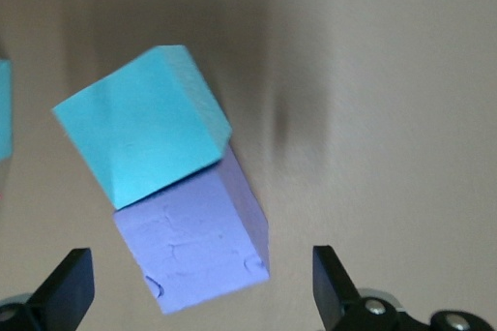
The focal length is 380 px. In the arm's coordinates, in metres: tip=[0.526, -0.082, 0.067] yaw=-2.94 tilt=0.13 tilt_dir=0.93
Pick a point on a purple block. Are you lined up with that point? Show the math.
Purple block: at (197, 237)
Where the gripper would land: (210, 228)
Gap right in the image: about -0.006 m
Gap up in the image: about -0.006 m
Image right, in the arm's axes = (cos(yaw), sin(yaw)) = (cos(-2.94), sin(-2.94)) = (-0.980, -0.200)
Image up, in the arm's axes = (-sin(yaw), cos(yaw)) = (0.200, -0.980)
Move = gap right * image right + gap up * image up = -0.006 * (-0.980, -0.200) + (-0.006) * (0.200, -0.980) = (0.005, 0.007) m
Goal = tip + move = (0.526, -0.082) + (0.005, 0.007) = (0.531, -0.075) m
Distance to move = sqrt(0.005^2 + 0.007^2) = 0.009 m
Lined up (within 0.02 m)? 0.009 < 0.02, so yes
